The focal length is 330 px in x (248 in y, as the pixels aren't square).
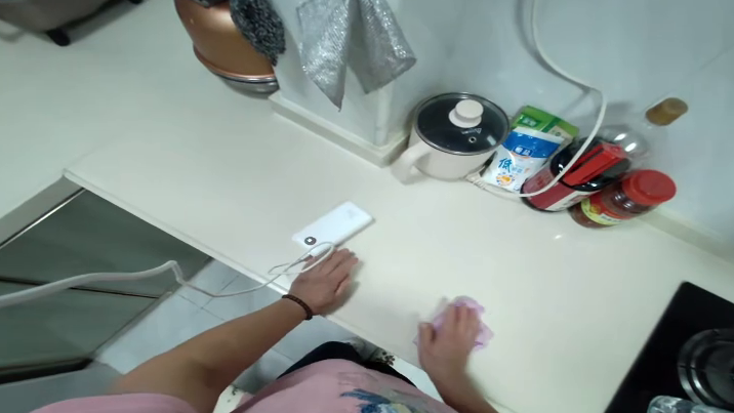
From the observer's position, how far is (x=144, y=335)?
4.281 ft

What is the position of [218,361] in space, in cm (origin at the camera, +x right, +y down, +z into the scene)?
(-15.2, 20.7, 30.2)

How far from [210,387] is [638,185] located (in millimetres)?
714

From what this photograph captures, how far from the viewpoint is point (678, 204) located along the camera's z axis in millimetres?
613

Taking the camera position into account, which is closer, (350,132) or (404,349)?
(404,349)

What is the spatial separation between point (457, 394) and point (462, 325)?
5.56 inches

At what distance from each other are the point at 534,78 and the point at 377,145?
0.950 ft

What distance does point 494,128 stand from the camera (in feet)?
2.09

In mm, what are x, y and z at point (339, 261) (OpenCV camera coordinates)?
(-49, 128, 558)

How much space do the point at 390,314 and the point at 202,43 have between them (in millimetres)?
754

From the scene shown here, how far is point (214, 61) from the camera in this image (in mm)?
729

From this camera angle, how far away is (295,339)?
4.075 ft

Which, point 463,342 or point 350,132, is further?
point 350,132

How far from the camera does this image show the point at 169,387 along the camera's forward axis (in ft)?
0.79

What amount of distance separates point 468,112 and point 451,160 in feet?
0.42

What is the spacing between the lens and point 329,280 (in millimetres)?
521

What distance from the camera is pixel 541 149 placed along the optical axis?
65.5 centimetres

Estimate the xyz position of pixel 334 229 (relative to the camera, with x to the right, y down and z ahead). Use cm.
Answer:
(-5.9, 5.9, 60.9)

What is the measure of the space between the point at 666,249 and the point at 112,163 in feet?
3.77

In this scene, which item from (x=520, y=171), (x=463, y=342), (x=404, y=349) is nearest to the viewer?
(x=463, y=342)

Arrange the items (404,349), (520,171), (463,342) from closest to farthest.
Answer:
1. (463,342)
2. (404,349)
3. (520,171)

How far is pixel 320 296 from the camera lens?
511 mm

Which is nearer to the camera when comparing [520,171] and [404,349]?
[404,349]
